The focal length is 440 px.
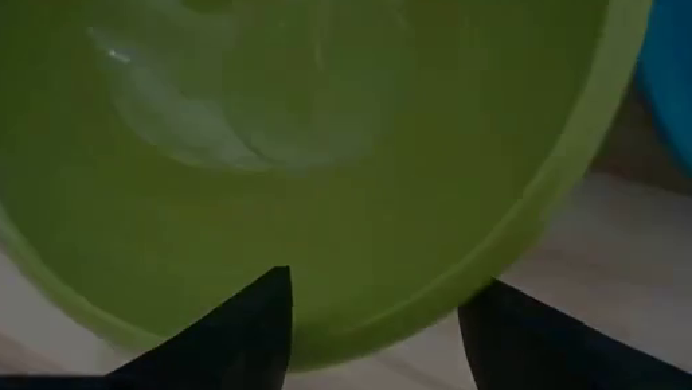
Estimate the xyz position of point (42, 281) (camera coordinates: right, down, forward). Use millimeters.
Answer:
(-89, 25, 123)

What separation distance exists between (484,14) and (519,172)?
0.058 meters

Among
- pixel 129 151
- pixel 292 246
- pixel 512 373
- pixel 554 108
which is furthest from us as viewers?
pixel 129 151

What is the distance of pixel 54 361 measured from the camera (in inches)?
8.88

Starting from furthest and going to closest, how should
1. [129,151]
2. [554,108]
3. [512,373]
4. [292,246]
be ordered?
[129,151], [292,246], [554,108], [512,373]

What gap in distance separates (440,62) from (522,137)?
50 millimetres

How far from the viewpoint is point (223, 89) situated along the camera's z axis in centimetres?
18.5

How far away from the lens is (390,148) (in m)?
0.169

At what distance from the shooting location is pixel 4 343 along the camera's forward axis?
0.236 meters

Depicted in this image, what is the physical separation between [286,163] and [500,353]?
0.120 meters

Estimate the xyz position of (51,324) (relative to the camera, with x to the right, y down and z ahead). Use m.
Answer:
(-0.159, 0.070, 0.227)

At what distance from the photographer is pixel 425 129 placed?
6.36 inches

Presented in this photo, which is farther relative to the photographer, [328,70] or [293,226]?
[328,70]

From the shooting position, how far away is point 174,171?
17.4 cm

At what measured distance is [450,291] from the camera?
9.5 cm

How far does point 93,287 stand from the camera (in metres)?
0.126

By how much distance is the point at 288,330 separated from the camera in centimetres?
9.2

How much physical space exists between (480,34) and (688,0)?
0.069 metres

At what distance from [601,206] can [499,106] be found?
0.190 ft

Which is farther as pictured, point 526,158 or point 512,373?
point 526,158

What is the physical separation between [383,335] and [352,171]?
0.085 meters

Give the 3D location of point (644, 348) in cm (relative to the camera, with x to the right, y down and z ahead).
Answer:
(10.5, 5.4, 15.4)

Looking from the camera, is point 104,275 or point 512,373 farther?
point 104,275
